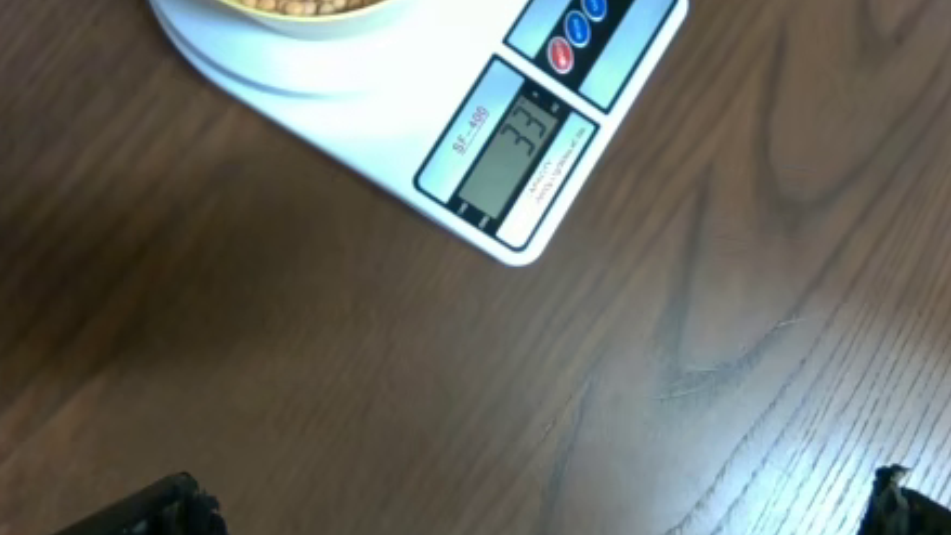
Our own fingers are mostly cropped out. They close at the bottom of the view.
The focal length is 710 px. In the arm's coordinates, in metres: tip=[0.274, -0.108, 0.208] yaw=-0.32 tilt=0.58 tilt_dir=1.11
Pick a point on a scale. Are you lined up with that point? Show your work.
Scale: at (469, 100)
Spot straight below the gripper: (498, 413)
Gap right in the picture ≈ -0.016 m
Gap up in the picture ≈ 0.133 m
Picture right, in the arm's axes = (cos(yaw), sin(yaw)) = (cos(-0.32), sin(-0.32)) = (0.949, -0.315)
Picture up, in the arm's axes = (-sin(yaw), cos(yaw)) = (0.315, 0.949)
Move = gap right × picture right + gap up × picture up = -0.016 × (0.949, -0.315) + 0.133 × (0.315, 0.949) = (0.027, 0.131) m
Target = tip + move = (0.274, -0.108) + (0.027, 0.131) = (0.301, 0.023) m
Length of the move = √(0.027² + 0.131²) = 0.134 m
Lined up (within 0.02 m)? 0.134 ≥ 0.02, so no
